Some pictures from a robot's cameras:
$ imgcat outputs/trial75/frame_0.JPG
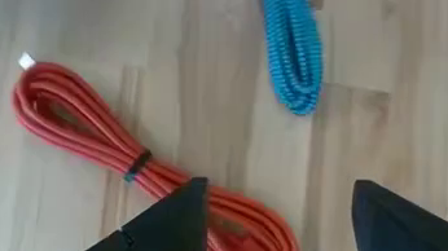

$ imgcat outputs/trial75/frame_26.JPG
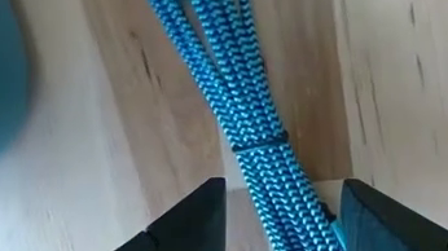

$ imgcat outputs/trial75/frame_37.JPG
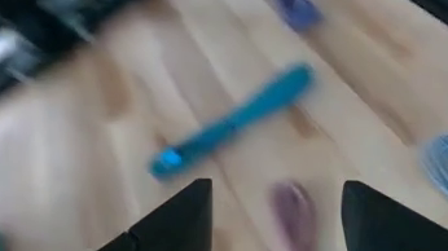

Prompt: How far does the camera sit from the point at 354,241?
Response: 9.5 cm

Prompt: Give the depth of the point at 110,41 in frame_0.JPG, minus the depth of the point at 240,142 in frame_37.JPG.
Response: -15.8 cm

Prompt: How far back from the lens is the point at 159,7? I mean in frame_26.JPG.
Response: 14.0 cm

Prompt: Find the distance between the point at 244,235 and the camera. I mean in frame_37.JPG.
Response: 31.5 cm

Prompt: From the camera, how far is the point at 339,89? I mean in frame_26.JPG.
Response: 13.6 cm

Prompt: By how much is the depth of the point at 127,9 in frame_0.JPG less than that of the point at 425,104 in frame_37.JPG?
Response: 9.4 cm

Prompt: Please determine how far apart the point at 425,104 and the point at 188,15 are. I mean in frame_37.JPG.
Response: 31.4 cm

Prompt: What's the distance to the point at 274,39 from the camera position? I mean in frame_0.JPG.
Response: 21.5 cm

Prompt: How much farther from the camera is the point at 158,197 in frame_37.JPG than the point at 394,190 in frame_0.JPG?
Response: 15.6 cm

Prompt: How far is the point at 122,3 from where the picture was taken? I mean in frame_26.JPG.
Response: 15.2 cm

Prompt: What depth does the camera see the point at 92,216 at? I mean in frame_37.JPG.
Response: 40.0 cm

